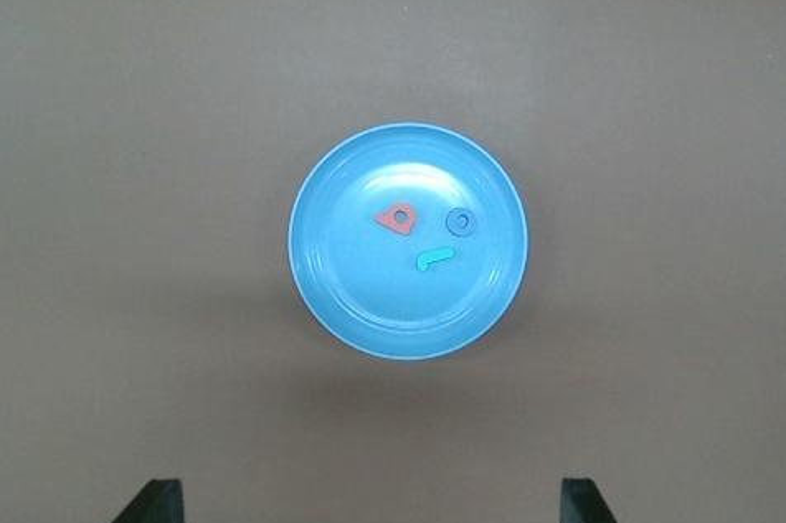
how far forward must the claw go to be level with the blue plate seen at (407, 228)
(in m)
roughly 0.385 m

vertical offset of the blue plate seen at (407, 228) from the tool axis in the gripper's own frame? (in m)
up: 0.048 m

